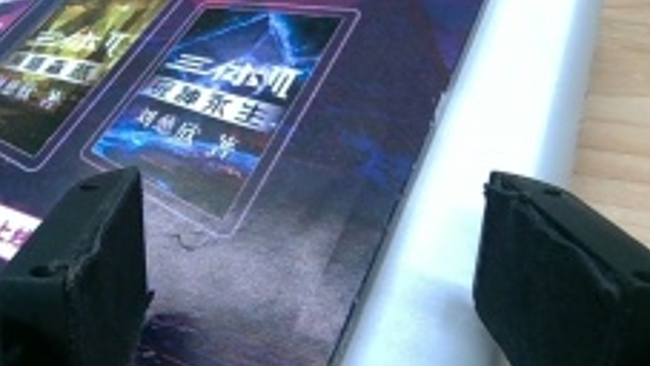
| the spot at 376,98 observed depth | 13.6 cm |
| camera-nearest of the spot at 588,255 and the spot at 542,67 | the spot at 588,255 |
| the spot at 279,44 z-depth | 16.2 cm |
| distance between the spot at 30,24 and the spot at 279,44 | 8.7 cm |
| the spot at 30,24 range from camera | 18.8 cm |
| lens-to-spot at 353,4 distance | 16.7 cm |
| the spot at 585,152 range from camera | 18.2 cm |
